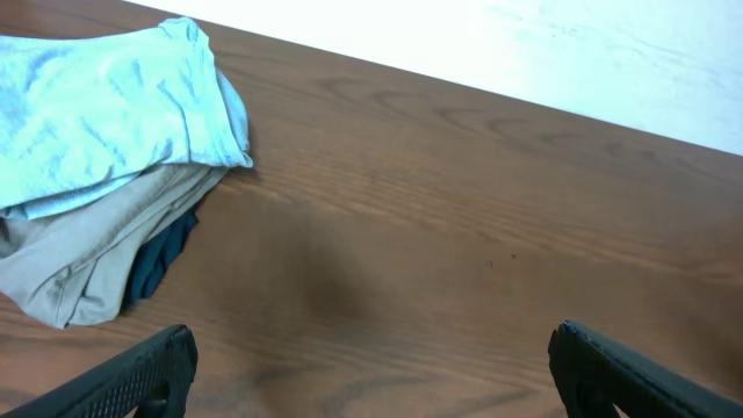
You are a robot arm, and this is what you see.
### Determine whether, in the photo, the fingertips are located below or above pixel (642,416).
The fingertips appear above pixel (642,416) in the photo.

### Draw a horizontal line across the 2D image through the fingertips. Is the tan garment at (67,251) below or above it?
In the 2D image, the tan garment at (67,251) is above the fingertips.

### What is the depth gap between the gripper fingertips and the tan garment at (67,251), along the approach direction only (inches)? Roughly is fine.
7 inches forward.

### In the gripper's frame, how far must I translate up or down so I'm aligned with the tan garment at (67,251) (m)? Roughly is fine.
It's 0.09 meters down.

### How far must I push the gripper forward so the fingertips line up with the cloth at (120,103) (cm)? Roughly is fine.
26 centimeters.

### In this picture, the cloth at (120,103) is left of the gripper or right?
Left for the cloth at (120,103).

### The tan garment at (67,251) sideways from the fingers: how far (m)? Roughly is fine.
0.25 meters to the left, more or less.

